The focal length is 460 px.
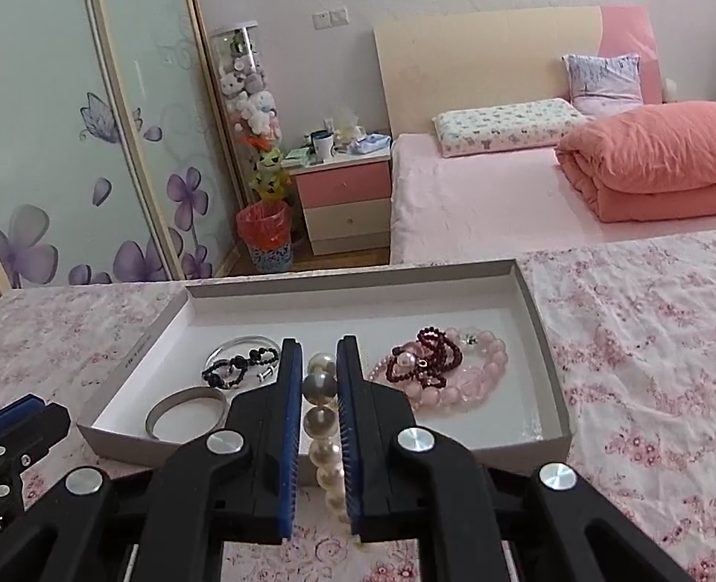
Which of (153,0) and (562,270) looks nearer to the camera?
(562,270)

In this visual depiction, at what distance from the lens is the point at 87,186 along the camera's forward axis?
1295 millimetres

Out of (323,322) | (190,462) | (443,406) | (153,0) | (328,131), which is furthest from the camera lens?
(328,131)

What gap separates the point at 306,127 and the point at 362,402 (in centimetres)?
235.7

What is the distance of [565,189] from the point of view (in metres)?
1.341

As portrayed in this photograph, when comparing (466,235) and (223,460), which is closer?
(223,460)

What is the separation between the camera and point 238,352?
39.4cm

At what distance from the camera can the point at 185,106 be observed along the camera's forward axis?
191.0cm

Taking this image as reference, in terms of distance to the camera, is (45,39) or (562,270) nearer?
(562,270)

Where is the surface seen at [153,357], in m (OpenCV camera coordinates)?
(-0.184, 0.064, 0.386)

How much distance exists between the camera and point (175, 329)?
0.426 m

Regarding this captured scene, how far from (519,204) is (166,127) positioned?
1434 mm

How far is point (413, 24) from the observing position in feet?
6.281

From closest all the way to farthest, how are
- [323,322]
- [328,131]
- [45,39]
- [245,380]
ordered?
1. [245,380]
2. [323,322]
3. [45,39]
4. [328,131]

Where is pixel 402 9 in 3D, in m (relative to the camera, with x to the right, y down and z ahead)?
(0.243, -1.349, 1.922)

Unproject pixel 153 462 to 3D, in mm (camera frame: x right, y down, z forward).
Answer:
(-135, 120, 276)

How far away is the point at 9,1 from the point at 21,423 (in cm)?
141.5

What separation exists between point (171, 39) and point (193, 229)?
91.2 centimetres

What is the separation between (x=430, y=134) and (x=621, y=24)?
3.929ft

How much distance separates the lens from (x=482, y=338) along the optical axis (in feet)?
1.133

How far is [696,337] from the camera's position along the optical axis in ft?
0.965

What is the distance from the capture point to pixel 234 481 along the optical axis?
0.243 ft

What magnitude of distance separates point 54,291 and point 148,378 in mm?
356
